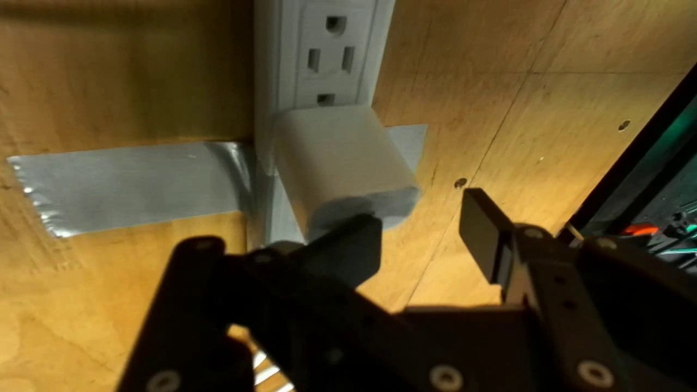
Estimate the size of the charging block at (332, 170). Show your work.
True size ≈ 4.5 cm
Edge pixels: (281, 180), (404, 158)
Size in pixels = √((404 - 281)² + (180 - 158)²) = 125 px
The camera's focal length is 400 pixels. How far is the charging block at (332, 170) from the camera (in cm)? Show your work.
Distance from the camera = focal length × true size / size in pixels = 400 × 4.5 / 125 = 14.4 cm
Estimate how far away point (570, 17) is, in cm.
20.2
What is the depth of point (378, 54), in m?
0.146
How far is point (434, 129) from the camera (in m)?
0.224
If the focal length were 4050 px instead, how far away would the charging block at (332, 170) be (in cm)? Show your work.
Distance from the camera = focal length × true size / size in pixels = 4050 × 4.5 / 125 = 145.8 cm
